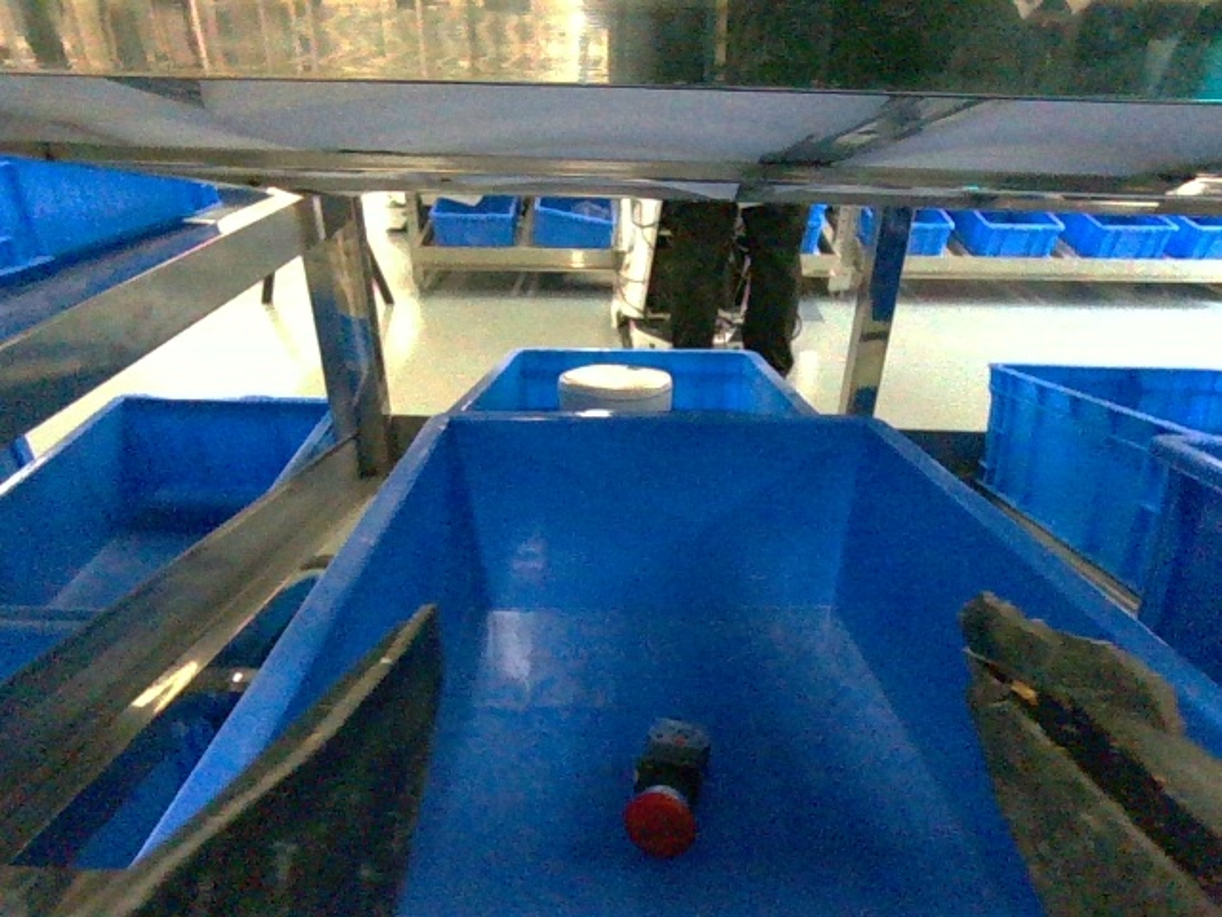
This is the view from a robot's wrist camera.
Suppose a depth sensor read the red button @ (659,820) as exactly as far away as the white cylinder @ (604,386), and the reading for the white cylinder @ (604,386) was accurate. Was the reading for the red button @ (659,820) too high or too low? too high
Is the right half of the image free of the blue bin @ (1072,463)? no
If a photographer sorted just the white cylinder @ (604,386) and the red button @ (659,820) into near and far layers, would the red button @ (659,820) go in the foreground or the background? the foreground
